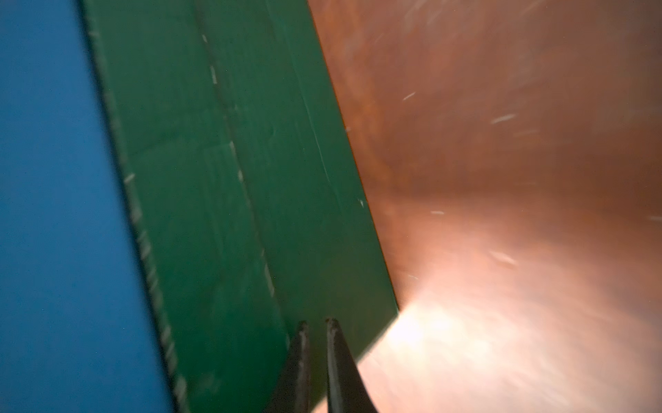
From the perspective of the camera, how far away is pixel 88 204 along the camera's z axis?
70mm

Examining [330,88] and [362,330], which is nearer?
[362,330]

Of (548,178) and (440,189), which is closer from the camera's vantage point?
(548,178)

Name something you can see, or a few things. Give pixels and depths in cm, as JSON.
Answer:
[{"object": "blue box", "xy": [53, 179], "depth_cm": 6.7}]

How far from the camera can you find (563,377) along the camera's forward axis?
3.72 inches

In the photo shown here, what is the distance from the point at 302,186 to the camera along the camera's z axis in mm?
118

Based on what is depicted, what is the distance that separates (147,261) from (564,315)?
15.1 centimetres

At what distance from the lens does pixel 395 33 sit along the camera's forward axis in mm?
117

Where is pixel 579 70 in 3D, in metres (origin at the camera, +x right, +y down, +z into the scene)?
(0.087, -0.042, 0.078)

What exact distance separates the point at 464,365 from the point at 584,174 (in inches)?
3.91

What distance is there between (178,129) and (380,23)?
0.111m

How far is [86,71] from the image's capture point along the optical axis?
75mm

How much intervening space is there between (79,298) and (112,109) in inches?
2.07

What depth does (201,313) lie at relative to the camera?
3.15 inches

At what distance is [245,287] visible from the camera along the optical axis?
9.1 cm

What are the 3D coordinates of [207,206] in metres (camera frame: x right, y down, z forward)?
(-0.042, 0.001, 0.085)

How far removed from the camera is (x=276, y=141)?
11.1 centimetres

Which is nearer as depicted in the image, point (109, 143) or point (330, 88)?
point (109, 143)
